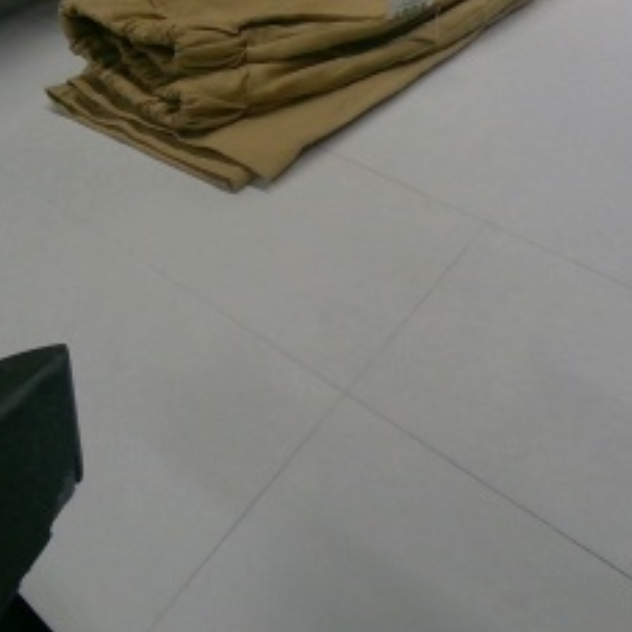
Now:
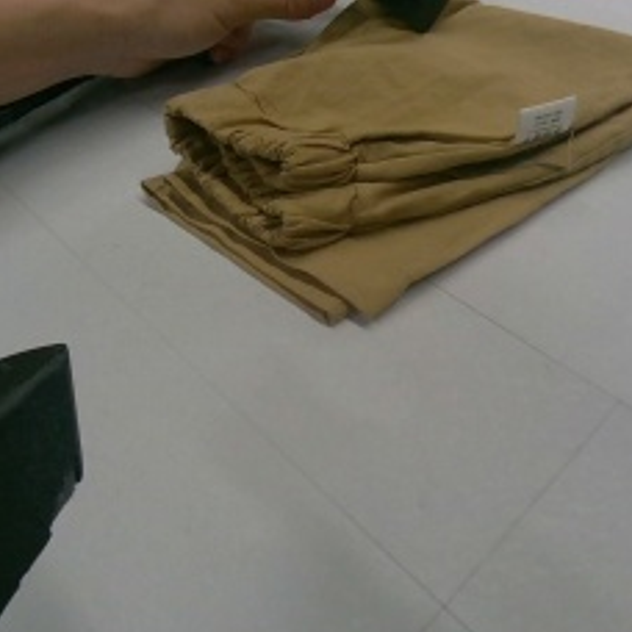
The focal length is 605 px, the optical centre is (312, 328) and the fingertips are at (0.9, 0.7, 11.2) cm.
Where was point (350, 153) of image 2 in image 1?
[239, 37]
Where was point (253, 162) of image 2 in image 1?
[150, 54]
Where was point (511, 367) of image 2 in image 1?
[394, 206]
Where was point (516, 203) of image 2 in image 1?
[395, 76]
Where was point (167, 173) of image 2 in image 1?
[71, 78]
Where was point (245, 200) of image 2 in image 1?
[146, 91]
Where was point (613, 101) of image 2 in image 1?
out of view
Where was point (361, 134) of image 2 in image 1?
[248, 18]
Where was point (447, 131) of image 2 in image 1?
[325, 13]
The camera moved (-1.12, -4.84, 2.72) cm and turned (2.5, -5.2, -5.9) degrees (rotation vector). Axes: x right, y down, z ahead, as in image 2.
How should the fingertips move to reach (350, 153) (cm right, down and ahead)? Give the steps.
In image 1: (239, 37)
Lens distortion: small
With the camera's turn undone = (239, 37) rotated by (-2.5, 5.2, 5.9) degrees = (323, 67)
Shift in y = 67 − 153 = -86 px
Pixels from centre = 67 − 328 = -261 px
Depth = (focal length × move down − pixels from centre × move ahead) ÷ shift = (605 × (-4.84) − (-261) × 2.72) ÷ (-86) = (-2928.2 − (-709.92)) ÷ (-86) = -2218.28 ÷ (-86) = 25.8 cm
Right of the camera = (x − centre x) × depth ÷ focal length = (350 − 312) × 25.8 ÷ 605 = 1.6 cm
Down from the camera = (y − centre y) × depth ÷ focal length = (153 − 328) × 25.8 ÷ 605 = -7.5 cm
From the fingertips = (right, down, depth) − fingertips = (1.6, -7.5, 25.8) − (0.9, 0.7, 11.2) = (0.7, -8.2, 14.6) cm
Between the fingers? no
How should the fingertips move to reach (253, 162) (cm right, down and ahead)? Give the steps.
In image 1: (150, 54)
Lens distortion: small
With the camera's turn undone = (150, 54) rotated by (-2.5, 5.2, 5.9) degrees = (236, 78)
Shift in y = 78 − 162 = -84 px
Pixels from centre = 78 − 328 = -250 px
Depth = (focal length × move down − pixels from centre × move ahead) ÷ shift = (605 × (-4.84) − (-250) × 2.72) ÷ (-84) = (-2928.2 − (-680)) ÷ (-84) = -2248.2 ÷ (-84) = 26.8 cm
Right of the camera = (x − centre x) × depth ÷ focal length = (253 − 312) × 26.8 ÷ 605 = -2.6 cm
Down from the camera = (y − centre y) × depth ÷ focal length = (162 − 328) × 26.8 ÷ 605 = -7.4 cm
From the fingertips = (right, down, depth) − fingertips = (-2.6, -7.4, 26.8) − (0.9, 0.7, 11.2) = (-3.5, -8.1, 15.6) cm
Between the fingers? no
